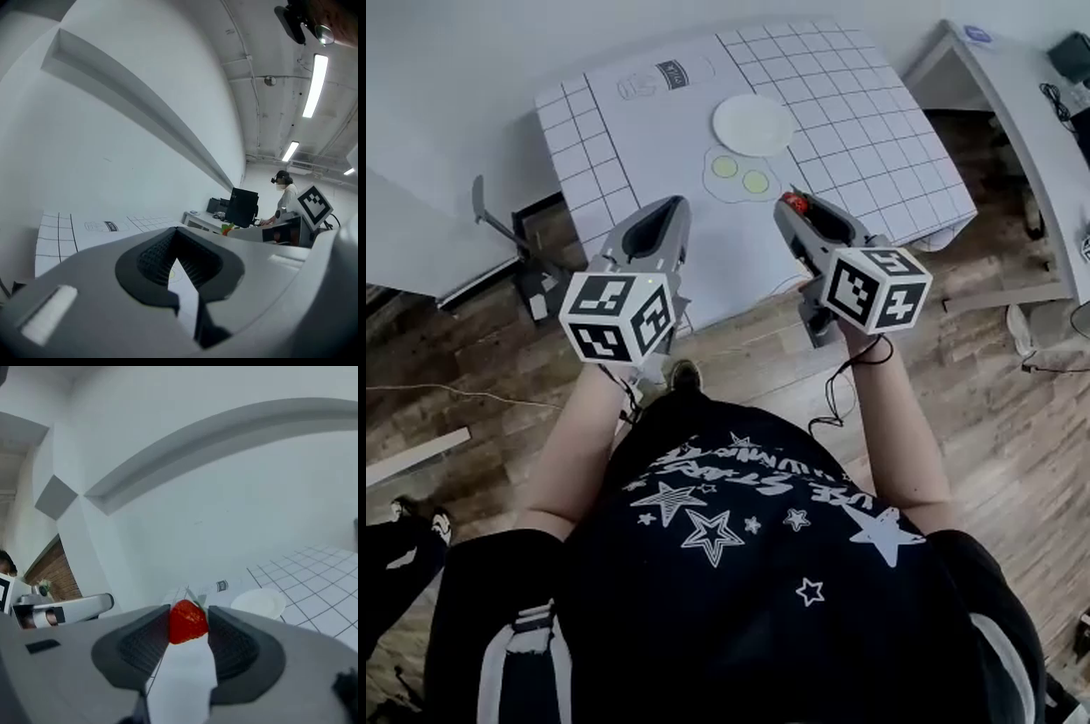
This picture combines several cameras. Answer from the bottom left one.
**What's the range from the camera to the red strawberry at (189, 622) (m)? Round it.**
0.10 m

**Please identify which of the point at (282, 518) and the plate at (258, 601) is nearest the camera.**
The plate at (258, 601)

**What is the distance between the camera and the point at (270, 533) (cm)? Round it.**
58 cm

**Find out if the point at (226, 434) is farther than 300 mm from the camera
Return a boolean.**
True

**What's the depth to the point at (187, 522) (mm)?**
700 mm

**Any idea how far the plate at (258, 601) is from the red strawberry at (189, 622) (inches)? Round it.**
13 in

